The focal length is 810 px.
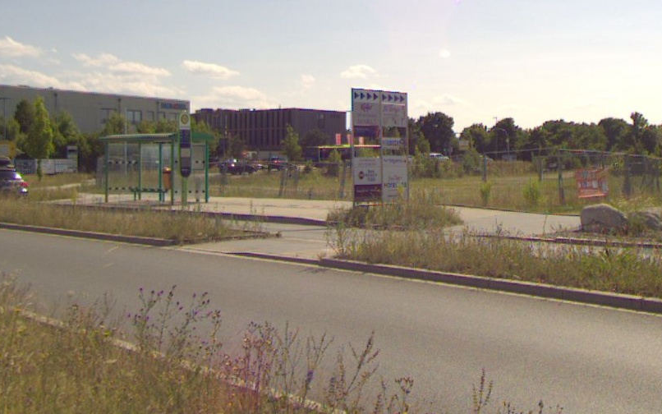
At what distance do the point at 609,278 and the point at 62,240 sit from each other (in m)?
10.1

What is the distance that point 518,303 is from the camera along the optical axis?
8.32 metres

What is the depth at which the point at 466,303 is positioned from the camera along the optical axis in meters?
8.39

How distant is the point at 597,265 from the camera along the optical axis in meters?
9.55

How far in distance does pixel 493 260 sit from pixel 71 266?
19.9 feet

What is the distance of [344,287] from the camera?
963cm

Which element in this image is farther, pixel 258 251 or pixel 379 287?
pixel 258 251

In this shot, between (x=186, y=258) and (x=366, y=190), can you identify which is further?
(x=366, y=190)

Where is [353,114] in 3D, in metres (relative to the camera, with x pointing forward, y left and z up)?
(21.52, -0.62, 2.38)

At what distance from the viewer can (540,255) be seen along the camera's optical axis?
33.0 feet

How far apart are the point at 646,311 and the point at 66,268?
7.67 m

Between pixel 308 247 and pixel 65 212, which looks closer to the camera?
pixel 308 247

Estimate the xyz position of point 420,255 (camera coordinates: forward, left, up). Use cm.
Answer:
(1106, -123, -64)

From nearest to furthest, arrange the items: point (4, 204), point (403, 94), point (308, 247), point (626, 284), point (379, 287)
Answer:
point (626, 284)
point (379, 287)
point (308, 247)
point (4, 204)
point (403, 94)

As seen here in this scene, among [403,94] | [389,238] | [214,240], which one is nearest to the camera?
[389,238]

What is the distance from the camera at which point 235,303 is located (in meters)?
8.68

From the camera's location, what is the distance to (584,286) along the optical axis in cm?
874

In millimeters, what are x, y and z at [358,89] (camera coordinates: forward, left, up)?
(21615, -758, 3046)

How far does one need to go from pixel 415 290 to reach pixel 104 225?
9.53 metres

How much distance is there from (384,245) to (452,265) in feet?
5.41

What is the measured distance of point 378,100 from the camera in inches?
868

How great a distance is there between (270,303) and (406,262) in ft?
8.28

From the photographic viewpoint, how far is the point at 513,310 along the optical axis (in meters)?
8.05
